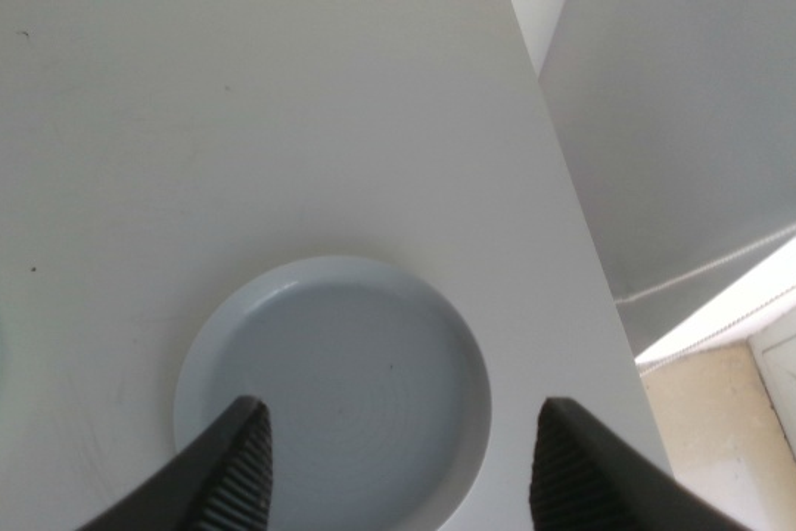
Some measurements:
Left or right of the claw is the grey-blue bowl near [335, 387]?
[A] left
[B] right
[A]
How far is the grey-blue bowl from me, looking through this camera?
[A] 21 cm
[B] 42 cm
[B]
